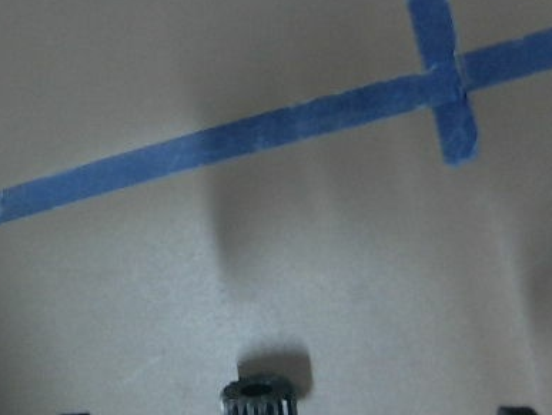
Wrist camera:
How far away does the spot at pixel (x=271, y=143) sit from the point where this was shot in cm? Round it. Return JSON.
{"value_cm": 19}
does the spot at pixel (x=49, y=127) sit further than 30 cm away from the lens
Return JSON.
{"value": false}
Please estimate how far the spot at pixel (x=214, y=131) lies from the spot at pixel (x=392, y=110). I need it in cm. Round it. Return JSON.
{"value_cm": 5}
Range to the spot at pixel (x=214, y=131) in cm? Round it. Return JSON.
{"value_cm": 19}
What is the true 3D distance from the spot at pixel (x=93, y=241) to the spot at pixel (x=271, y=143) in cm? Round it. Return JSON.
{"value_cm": 6}
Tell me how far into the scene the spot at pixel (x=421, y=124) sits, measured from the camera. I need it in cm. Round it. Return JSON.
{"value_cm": 18}
